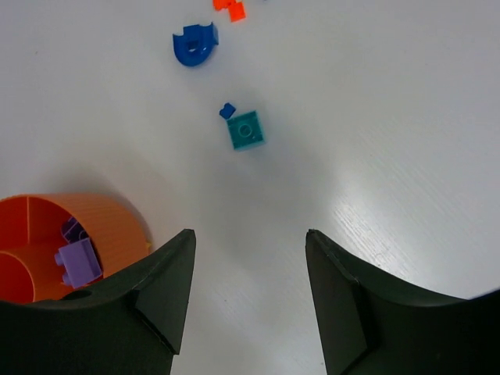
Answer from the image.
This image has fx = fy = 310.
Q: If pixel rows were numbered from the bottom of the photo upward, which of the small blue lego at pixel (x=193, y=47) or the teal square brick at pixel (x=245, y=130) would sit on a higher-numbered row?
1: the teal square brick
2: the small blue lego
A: 2: the small blue lego
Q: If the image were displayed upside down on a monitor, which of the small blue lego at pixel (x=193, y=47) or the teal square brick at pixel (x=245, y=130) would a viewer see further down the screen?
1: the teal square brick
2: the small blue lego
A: 2: the small blue lego
